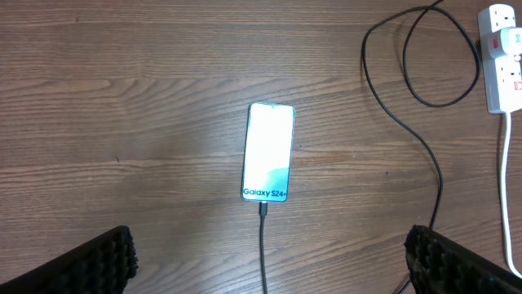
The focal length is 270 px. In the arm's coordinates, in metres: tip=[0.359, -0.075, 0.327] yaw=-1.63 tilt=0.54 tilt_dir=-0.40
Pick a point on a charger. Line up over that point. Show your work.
Charger: pixel (263, 244)
Going straight down, the gripper lands at: (218, 179)
Gap right in the image ≈ 0.074 m
Gap up in the image ≈ -0.107 m
Image right, in the arm's axes = (cos(yaw), sin(yaw)) = (cos(-1.63), sin(-1.63)) = (-0.059, -0.998)
Image up, in the arm's axes = (-sin(yaw), cos(yaw)) = (0.998, -0.059)
Move = gap right × image right + gap up × image up = 0.074 × (-0.059, -0.998) + (-0.107) × (0.998, -0.059) = (-0.111, -0.068) m
Goal = tip + move = (0.359, -0.075) + (-0.111, -0.068) = (0.248, -0.143) m
Distance to move = √((-0.111)² + (-0.068)²) = 0.130 m
Already lined up (within 0.02 m)? 0.130 ≥ 0.02, so no
